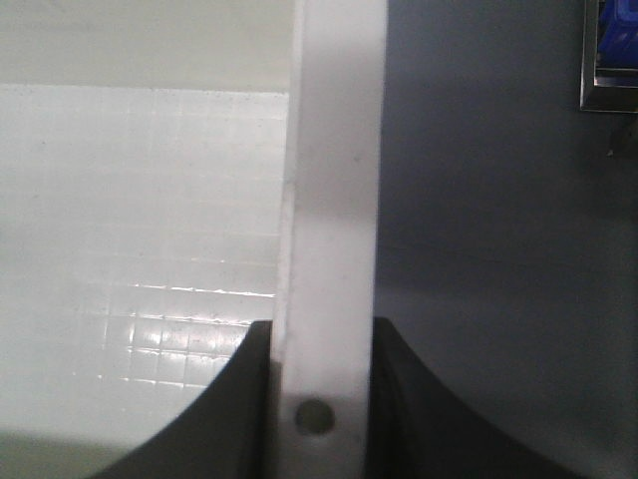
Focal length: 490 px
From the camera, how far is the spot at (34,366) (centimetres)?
35.2cm

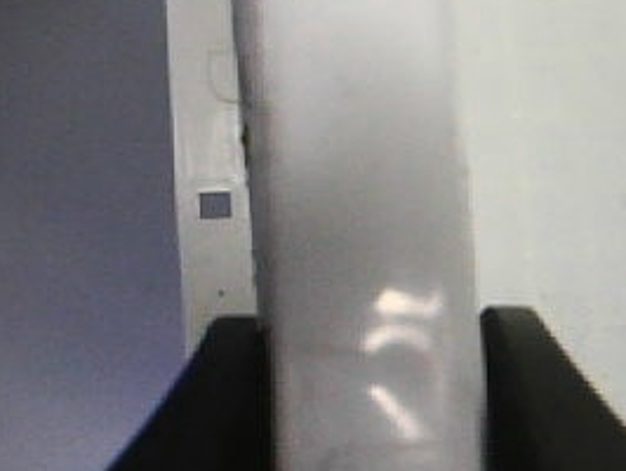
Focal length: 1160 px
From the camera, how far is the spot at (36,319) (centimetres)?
101.8cm

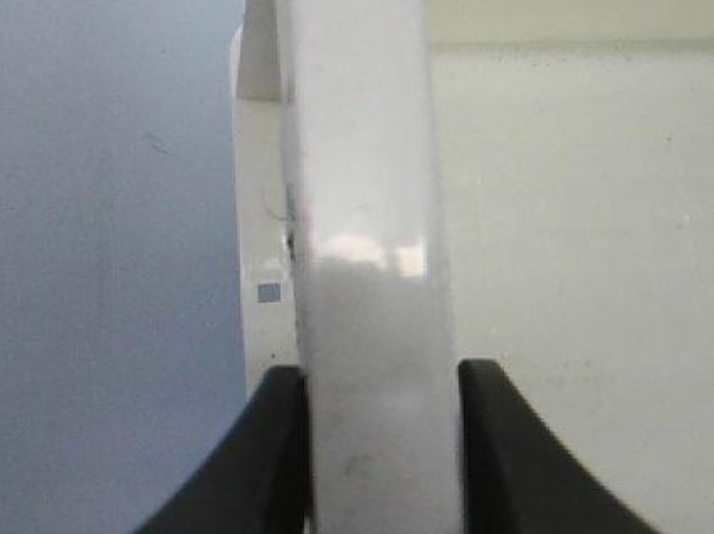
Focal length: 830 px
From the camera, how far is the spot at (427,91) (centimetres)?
9.2cm

